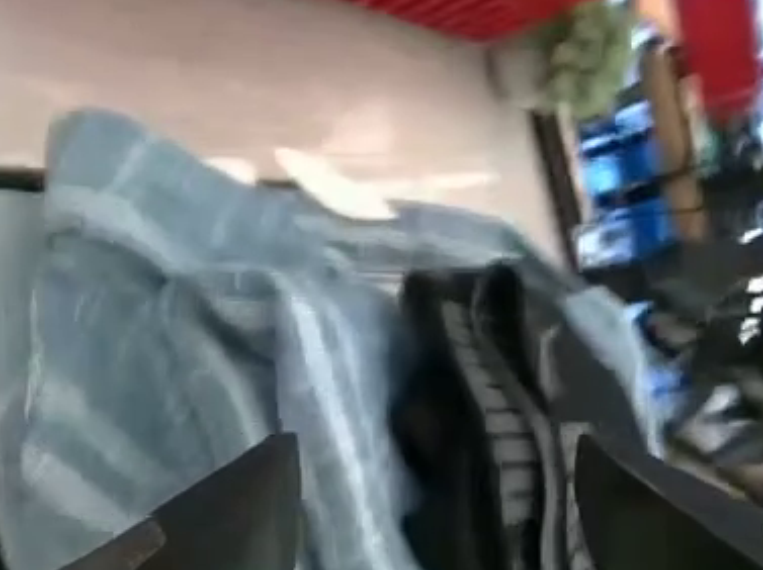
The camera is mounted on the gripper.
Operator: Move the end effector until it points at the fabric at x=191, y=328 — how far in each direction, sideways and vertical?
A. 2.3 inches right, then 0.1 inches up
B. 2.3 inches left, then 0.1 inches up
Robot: B.
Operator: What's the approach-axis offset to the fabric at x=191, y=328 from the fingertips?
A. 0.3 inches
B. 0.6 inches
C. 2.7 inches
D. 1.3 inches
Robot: C.
